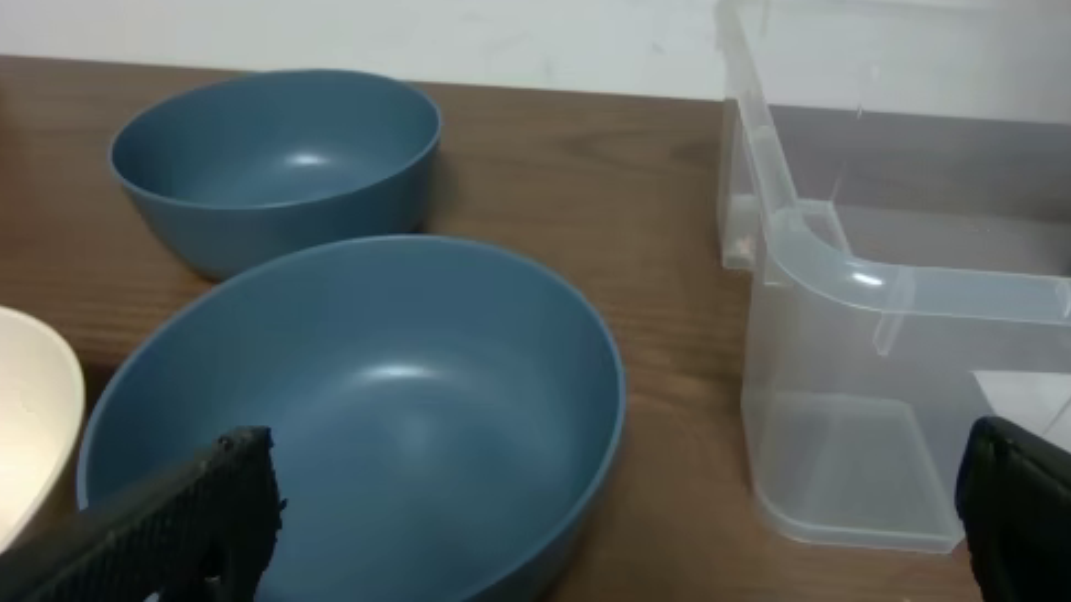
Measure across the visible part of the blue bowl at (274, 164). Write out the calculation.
Actual size ≈ 15.8 cm
Edges: (132, 202), (439, 124)
Size in the image = √((439 − 132)² + (202 − 124)²) = 317 px
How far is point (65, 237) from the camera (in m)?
0.40
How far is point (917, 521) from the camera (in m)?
0.26
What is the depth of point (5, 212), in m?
0.42
